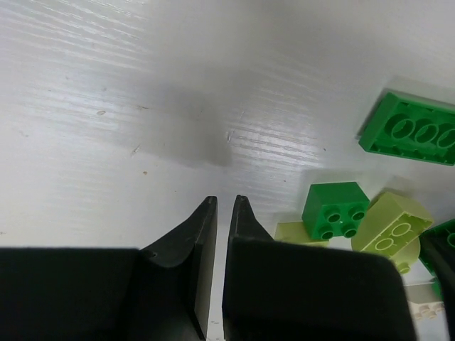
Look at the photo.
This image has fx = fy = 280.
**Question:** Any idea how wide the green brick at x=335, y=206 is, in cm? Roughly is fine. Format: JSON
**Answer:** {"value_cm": 4}

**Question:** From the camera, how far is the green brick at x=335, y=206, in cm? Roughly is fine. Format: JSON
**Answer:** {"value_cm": 17}

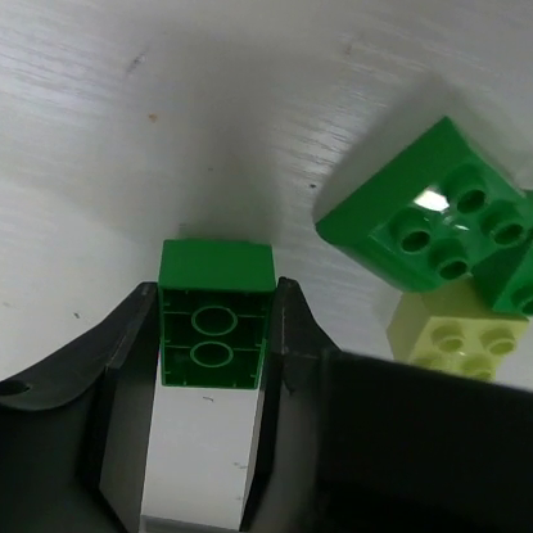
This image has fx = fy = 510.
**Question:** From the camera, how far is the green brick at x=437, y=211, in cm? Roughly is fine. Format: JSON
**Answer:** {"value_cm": 12}

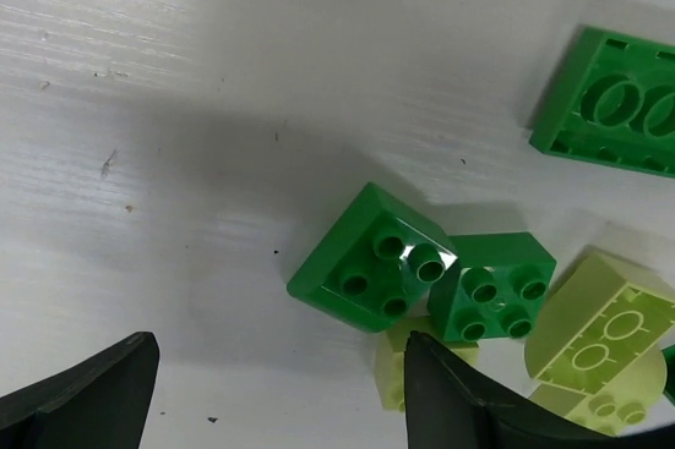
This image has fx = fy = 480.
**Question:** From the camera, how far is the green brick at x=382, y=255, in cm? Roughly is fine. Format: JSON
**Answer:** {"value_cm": 14}

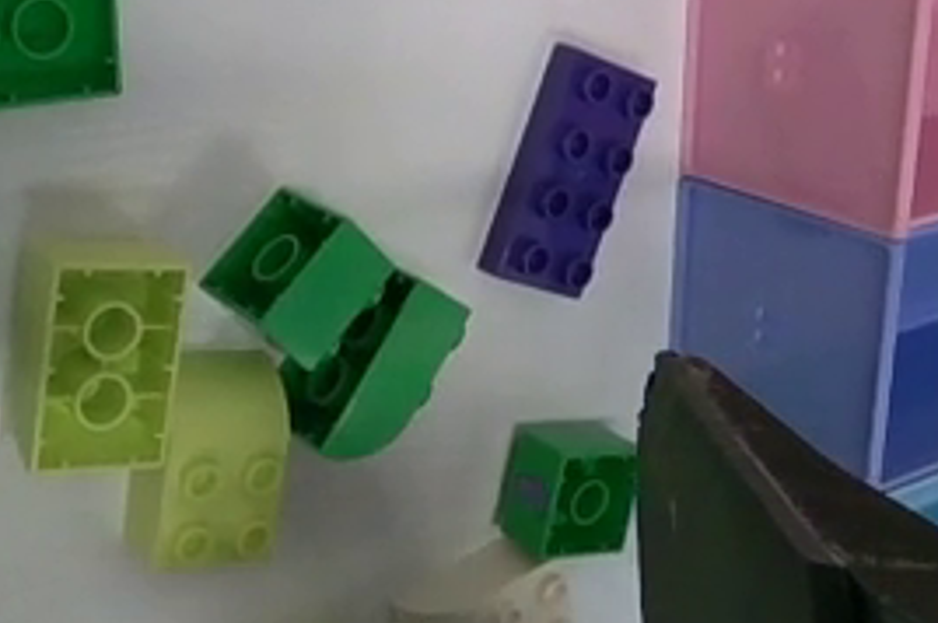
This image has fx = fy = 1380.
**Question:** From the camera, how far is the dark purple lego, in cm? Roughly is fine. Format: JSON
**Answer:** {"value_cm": 37}

